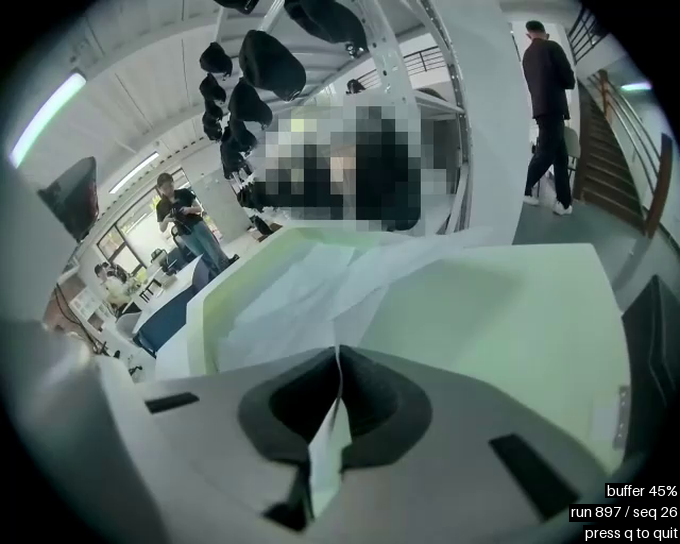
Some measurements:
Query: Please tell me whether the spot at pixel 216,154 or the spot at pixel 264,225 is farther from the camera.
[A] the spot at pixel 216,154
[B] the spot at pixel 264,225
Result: A
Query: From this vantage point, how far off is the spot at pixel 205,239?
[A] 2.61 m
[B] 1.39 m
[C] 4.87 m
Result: B
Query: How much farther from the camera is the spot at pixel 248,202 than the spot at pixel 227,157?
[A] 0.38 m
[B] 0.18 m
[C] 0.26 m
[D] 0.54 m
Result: A
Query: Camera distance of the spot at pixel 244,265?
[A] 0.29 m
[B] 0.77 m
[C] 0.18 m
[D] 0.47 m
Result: A
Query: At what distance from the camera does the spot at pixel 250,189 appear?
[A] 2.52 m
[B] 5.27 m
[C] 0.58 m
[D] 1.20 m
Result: D
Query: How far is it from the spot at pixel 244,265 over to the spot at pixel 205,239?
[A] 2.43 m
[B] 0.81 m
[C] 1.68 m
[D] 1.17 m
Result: C
